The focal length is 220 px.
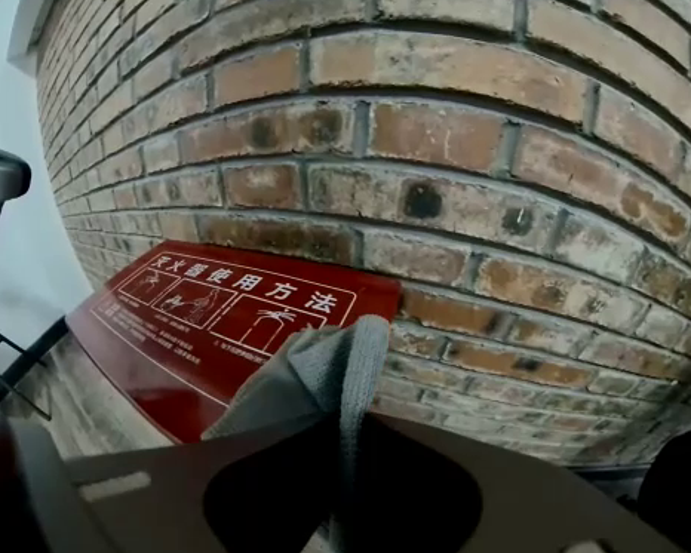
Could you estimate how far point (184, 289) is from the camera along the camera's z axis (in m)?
0.20

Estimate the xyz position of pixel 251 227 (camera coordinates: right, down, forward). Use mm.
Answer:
(-119, -63, 273)

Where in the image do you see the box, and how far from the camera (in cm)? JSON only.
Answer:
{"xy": [220, 303], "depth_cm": 18.0}

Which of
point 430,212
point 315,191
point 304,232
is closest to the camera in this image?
point 430,212

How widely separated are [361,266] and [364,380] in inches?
6.58

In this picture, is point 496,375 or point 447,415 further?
point 447,415

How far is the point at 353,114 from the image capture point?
17.7 centimetres

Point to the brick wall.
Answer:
(544, 154)

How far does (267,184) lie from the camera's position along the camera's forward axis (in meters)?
0.24

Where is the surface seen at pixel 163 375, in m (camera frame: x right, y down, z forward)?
(-0.129, 0.066, 0.123)

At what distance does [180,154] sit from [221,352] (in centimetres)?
28.7

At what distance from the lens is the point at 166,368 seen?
5.01 inches

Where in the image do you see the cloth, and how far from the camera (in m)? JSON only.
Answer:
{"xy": [323, 378], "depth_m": 0.101}

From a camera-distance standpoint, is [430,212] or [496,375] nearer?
[430,212]

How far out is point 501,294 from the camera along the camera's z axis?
0.20m

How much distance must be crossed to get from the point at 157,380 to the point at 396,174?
250mm

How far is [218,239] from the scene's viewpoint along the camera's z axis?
303mm

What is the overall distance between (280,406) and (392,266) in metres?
0.18

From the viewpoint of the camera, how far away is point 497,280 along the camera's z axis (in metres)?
0.20

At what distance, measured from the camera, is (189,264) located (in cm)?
23.8
